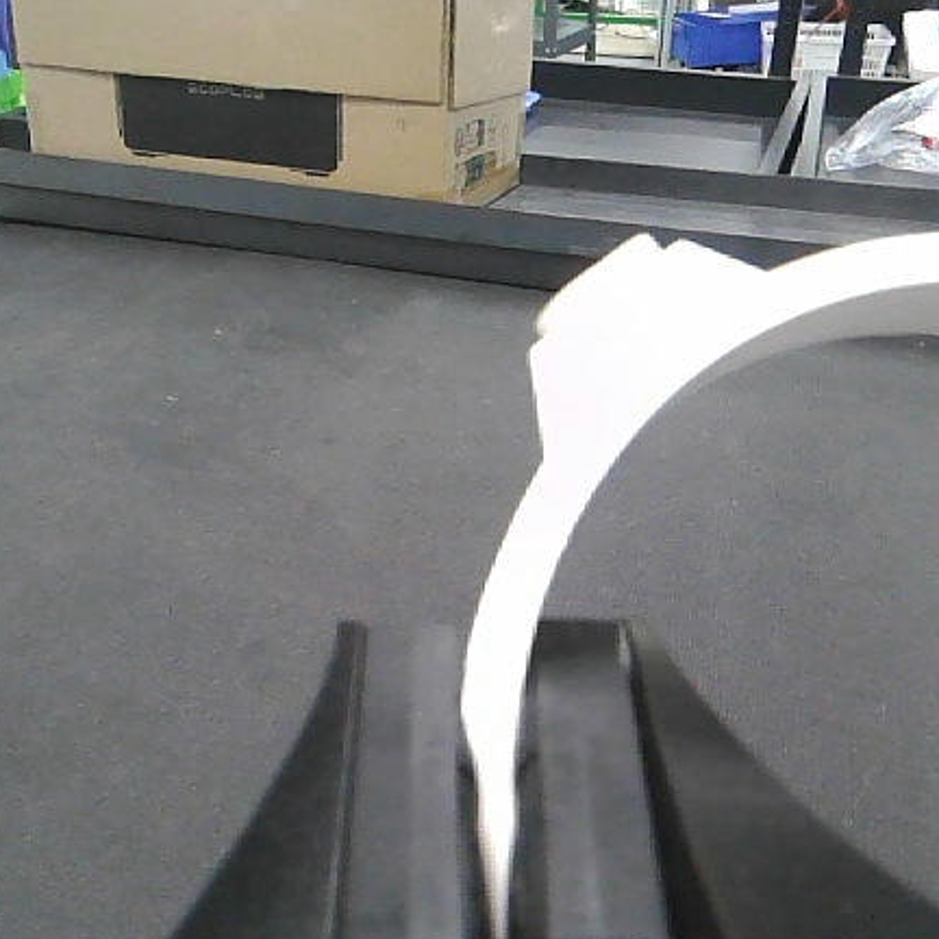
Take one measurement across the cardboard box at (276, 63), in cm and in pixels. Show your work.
True size ~ 51.6 cm
Endpoints: (17, 48), (527, 79)
Size in the image = sqrt((527 - 17)**2 + (79 - 48)**2) = 511 px
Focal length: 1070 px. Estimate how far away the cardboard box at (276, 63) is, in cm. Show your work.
Distance = focal length * true size / size in the image = 1070 * 51.6 / 511 = 108.0 cm
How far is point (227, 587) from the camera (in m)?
0.65
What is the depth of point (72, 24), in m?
1.06
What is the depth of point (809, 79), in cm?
178.5
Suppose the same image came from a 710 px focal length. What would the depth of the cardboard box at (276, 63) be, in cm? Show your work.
Distance = focal length * true size / size in the image = 710 * 51.6 / 511 = 71.7 cm
